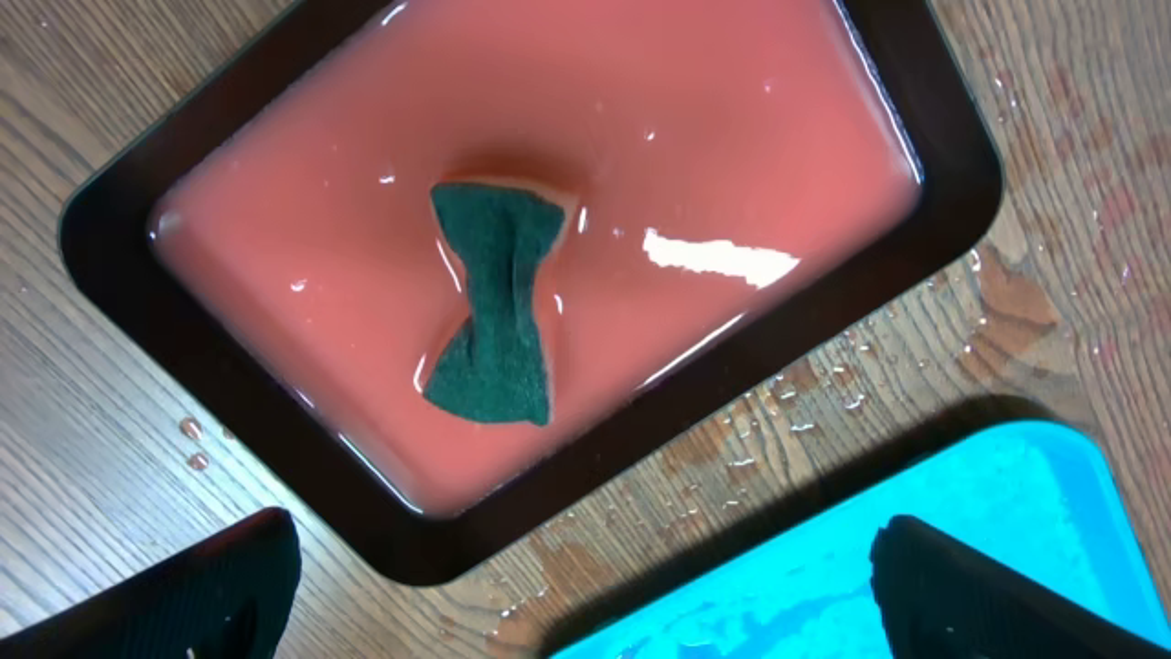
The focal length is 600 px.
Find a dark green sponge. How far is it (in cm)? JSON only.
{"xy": [502, 222], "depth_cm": 20.2}
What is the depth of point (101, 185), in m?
0.183
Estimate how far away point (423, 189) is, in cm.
22.1
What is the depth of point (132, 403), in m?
0.250
